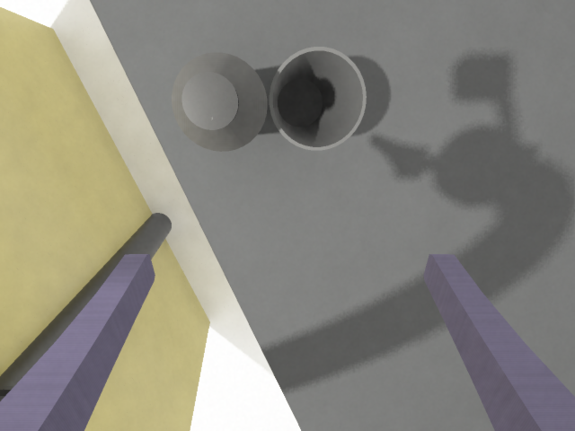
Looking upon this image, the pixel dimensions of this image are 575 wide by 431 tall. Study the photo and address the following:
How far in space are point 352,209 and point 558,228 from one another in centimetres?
30.6

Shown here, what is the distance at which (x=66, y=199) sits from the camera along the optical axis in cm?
76.0

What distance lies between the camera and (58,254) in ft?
2.194

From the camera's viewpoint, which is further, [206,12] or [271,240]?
[271,240]

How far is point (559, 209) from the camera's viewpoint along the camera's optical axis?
0.477m

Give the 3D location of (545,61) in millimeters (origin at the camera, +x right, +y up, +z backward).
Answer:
(315, 188, -414)

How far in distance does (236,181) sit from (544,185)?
16.31 inches

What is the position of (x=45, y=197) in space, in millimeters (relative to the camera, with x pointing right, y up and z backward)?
(-493, 36, -693)

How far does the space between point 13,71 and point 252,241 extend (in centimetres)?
72.6

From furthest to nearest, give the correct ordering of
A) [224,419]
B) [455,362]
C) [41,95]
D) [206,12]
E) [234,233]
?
[224,419], [41,95], [455,362], [234,233], [206,12]

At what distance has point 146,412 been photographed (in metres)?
0.747

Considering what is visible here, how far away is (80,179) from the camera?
843 mm

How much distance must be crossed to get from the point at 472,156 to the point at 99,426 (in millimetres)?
746

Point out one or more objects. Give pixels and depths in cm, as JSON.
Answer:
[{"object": "bottle", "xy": [219, 101], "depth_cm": 18.5}, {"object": "cup", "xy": [317, 98], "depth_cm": 39.5}]

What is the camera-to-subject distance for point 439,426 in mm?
577

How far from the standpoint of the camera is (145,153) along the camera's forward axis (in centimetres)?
113.8

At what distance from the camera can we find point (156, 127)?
0.389 meters

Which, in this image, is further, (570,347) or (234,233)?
(570,347)
